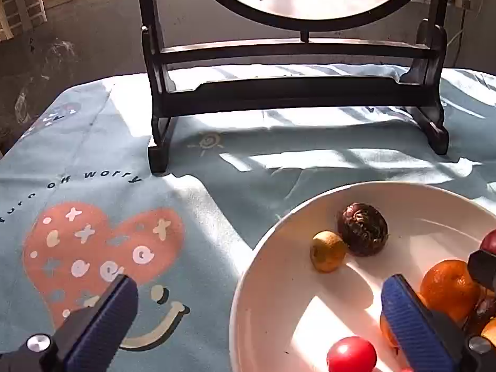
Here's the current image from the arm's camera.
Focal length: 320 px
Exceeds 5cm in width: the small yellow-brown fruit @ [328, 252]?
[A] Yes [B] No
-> [B] No
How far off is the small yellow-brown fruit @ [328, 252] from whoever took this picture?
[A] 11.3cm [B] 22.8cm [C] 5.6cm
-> [B] 22.8cm
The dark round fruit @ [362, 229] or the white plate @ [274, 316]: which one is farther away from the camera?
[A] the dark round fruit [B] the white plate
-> [A] the dark round fruit
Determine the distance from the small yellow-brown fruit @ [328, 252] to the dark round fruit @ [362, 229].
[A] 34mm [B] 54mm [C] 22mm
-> [A] 34mm
